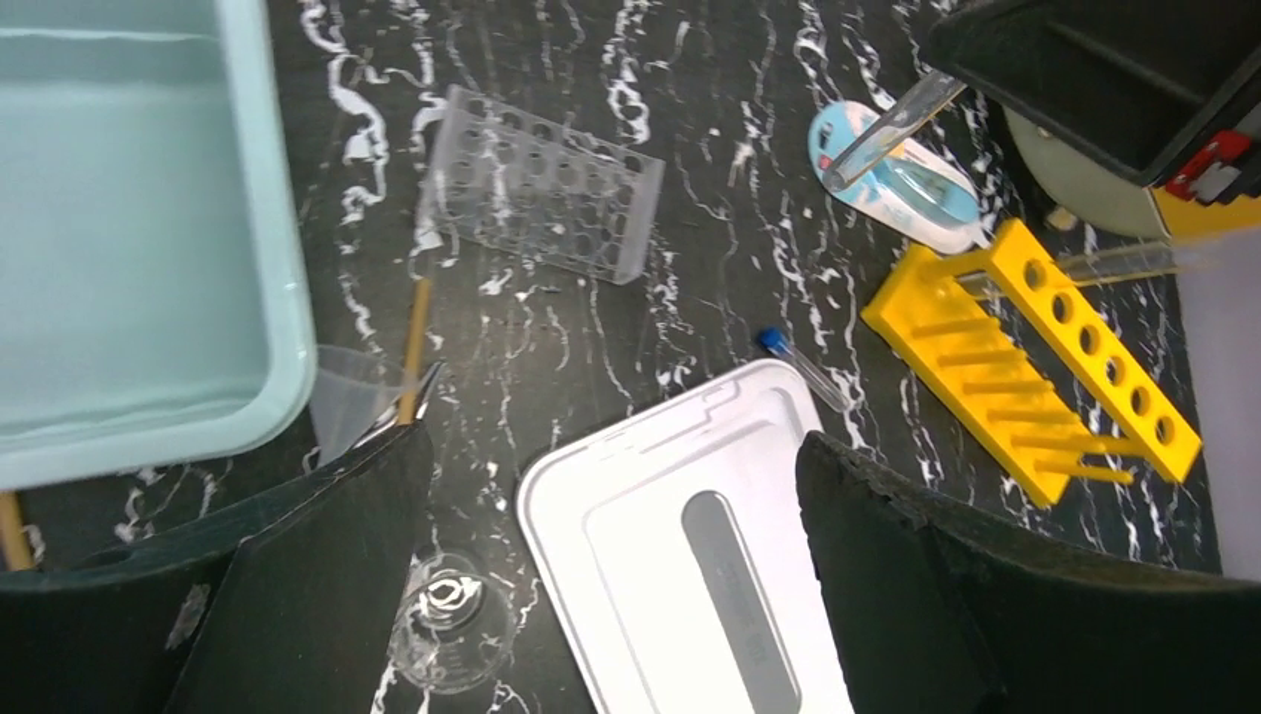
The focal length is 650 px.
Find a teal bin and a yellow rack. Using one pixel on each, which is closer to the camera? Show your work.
Teal bin: at (159, 335), depth ≈ 32.7 cm
Yellow rack: at (947, 338), depth ≈ 48.7 cm
Compare the depths: 32.7 < 48.7
Closer to the camera: teal bin
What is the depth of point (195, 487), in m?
0.334
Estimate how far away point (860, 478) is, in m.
0.110
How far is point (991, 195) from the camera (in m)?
0.530
